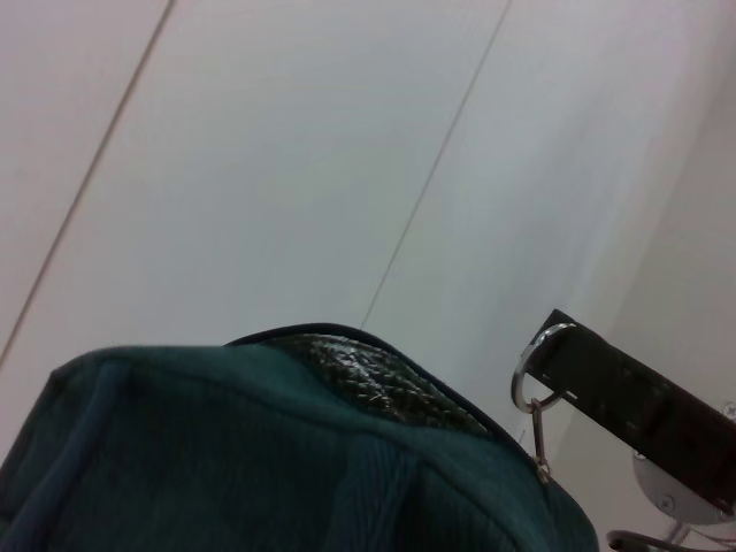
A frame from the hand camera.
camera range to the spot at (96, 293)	45.7 centimeters
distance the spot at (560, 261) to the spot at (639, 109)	28.0 centimeters
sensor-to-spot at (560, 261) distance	112.7 centimeters
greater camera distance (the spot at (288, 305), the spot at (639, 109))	The spot at (639, 109)
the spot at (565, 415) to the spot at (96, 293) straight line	120.3 centimeters
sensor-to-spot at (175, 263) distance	50.0 centimeters
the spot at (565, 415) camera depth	146.5 centimeters
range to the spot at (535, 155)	90.3 centimeters
